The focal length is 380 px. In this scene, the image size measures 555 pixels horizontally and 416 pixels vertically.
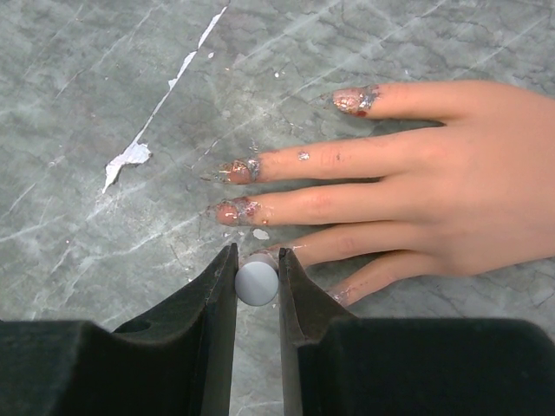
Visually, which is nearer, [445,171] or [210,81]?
[445,171]

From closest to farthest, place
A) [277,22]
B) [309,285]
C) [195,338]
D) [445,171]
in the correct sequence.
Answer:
[195,338]
[309,285]
[445,171]
[277,22]

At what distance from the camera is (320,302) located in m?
0.089

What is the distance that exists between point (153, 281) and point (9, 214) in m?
0.094

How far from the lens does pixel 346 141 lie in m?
0.167

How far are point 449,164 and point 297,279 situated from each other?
0.089 metres

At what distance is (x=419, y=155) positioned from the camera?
0.157 metres

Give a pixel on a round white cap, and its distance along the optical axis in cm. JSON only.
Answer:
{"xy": [257, 282], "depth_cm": 12.9}

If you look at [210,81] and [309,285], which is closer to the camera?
[309,285]

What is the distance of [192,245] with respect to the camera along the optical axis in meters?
0.201

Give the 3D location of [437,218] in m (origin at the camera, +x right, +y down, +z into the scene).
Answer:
(0.067, 0.005, 0.159)

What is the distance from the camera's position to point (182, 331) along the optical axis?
0.068 metres

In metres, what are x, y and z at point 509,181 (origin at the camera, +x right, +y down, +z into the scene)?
(0.092, -0.010, 0.149)

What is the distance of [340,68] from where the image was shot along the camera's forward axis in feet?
0.617

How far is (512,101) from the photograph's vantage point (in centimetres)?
15.5

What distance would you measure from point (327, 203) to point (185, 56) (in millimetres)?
108

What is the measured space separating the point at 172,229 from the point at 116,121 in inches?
2.59

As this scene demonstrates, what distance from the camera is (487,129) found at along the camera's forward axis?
15.3 centimetres
